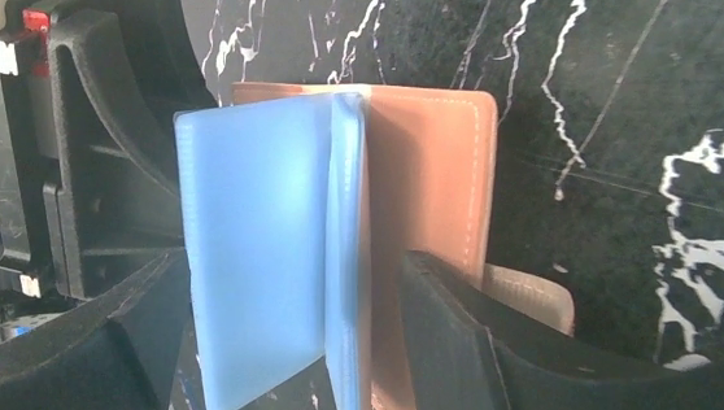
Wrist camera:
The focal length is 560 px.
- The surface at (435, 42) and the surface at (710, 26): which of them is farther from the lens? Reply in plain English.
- The surface at (435, 42), I'd say.
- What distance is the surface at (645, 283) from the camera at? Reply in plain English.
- It's roughly 12.3 cm from the lens.
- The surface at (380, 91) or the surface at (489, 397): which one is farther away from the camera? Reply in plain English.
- The surface at (380, 91) is further.
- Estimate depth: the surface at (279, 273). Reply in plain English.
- About 16.1 cm.
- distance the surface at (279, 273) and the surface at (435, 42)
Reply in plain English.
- ~7.9 cm
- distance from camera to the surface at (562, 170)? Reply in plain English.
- That's 13.5 cm.
